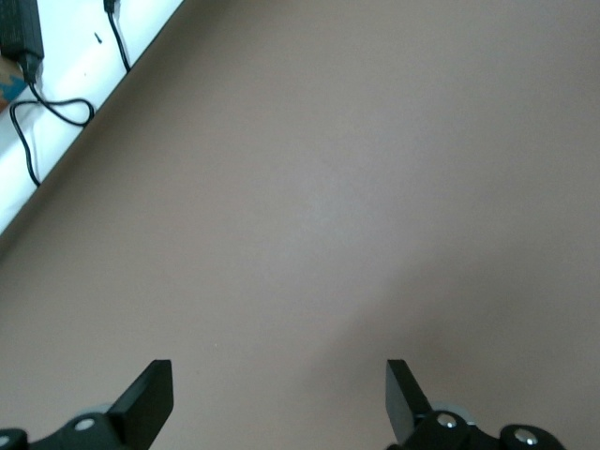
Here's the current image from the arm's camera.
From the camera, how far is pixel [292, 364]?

0.448 meters

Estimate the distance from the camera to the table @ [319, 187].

0.449 meters

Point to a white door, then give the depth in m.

white door not found

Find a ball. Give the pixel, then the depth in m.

ball not visible

